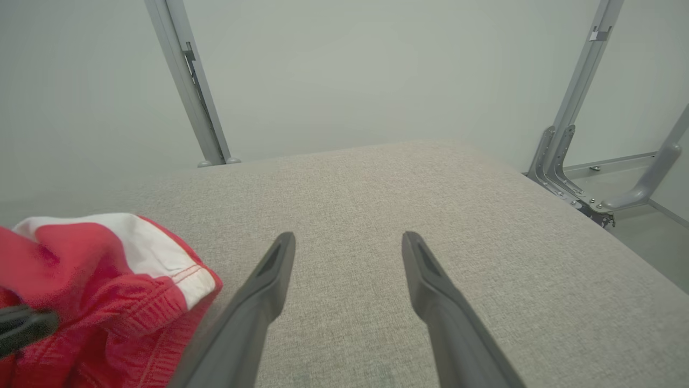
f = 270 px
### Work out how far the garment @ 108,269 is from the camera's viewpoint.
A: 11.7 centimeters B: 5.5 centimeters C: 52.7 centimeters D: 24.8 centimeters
A

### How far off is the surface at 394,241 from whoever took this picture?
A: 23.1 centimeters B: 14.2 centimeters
A

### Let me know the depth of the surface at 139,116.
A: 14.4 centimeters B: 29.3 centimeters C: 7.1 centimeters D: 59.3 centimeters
D

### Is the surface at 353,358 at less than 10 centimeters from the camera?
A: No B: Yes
A

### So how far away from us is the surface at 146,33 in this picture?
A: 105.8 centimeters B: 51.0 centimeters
B

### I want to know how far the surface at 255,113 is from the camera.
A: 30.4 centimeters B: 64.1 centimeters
B

